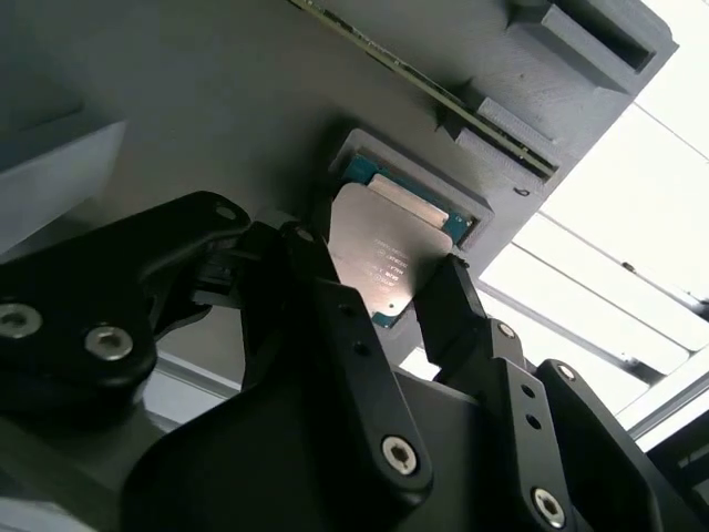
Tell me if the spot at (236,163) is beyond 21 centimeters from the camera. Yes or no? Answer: No.
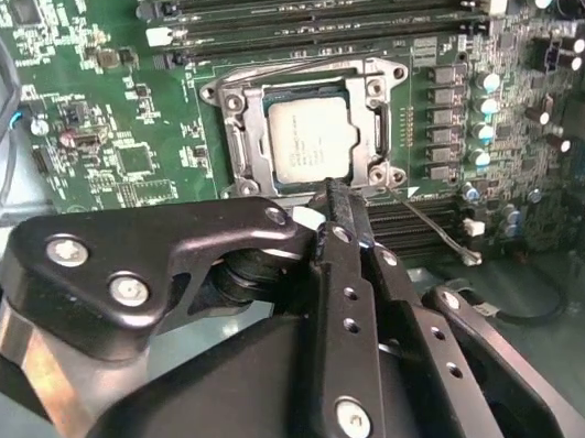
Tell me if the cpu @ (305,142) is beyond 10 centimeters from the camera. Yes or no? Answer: Yes.
